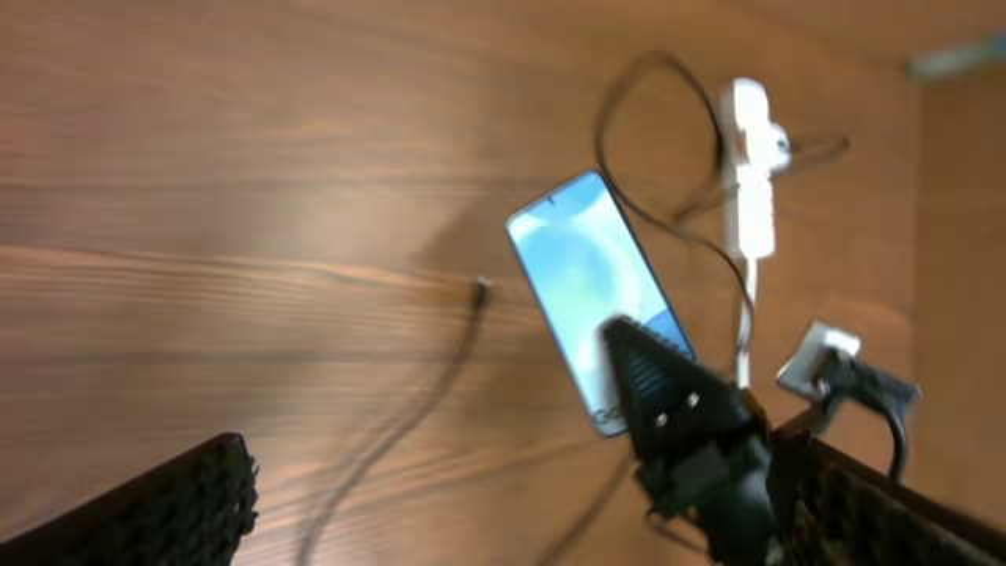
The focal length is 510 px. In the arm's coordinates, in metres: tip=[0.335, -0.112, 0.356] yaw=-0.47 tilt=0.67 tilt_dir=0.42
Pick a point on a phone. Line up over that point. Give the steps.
Phone: at (588, 272)
Where the gripper would land: (305, 340)
Error right in the image ≈ 0.150 m
Error up in the image ≈ 0.051 m
Image right, in the arm's axes = (cos(yaw), sin(yaw)) = (cos(-0.47), sin(-0.47)) = (0.892, -0.453)
Image up, in the arm's axes = (-sin(yaw), cos(yaw)) = (0.453, 0.892)
Move = error right × image right + error up × image up = 0.150 × (0.892, -0.453) + 0.051 × (0.453, 0.892) = (0.157, -0.022) m
Goal = tip + move = (0.335, -0.112) + (0.157, -0.022) = (0.492, -0.134) m
Length of the move = √(0.157² + (-0.022)²) = 0.159 m
Lined up already (within 0.02 m)? 0.159 ≥ 0.02, so no
